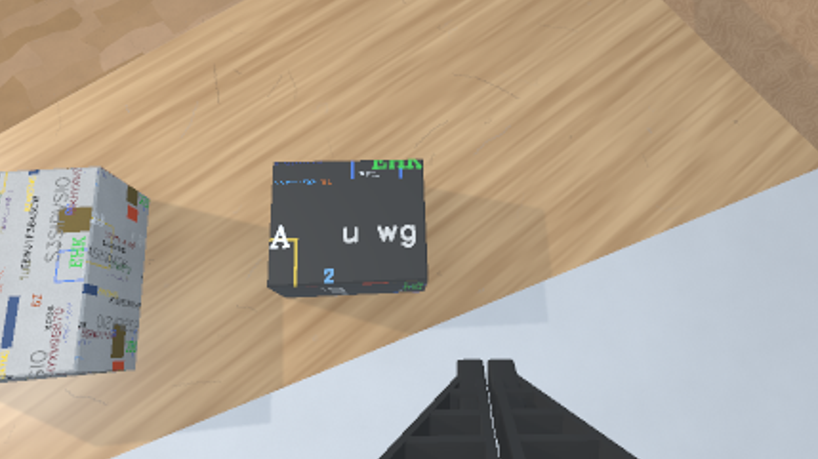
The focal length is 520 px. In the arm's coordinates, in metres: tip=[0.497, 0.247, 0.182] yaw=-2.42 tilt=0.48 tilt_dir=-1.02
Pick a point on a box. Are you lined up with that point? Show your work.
Box: at (347, 227)
Where the gripper would land: (450, 368)
Error right in the picture ≈ -0.043 m
Error up in the picture ≈ 0.054 m
Picture right, in the arm's axes = (cos(yaw), sin(yaw)) = (cos(-2.42), sin(-2.42)) = (-0.751, -0.661)
Picture up, in the arm's axes = (-sin(yaw), cos(yaw)) = (0.661, -0.751)
Move = error right × picture right + error up × picture up = -0.043 × (-0.751, -0.661) + 0.054 × (0.661, -0.751) = (0.068, -0.012) m
New position = tip + move = (0.497, 0.247) + (0.068, -0.012) = (0.565, 0.235) m
Distance to move = √(0.068² + (-0.012)²) = 0.069 m
Lined up (within 0.02 m)? 0.069 ≥ 0.02, so no
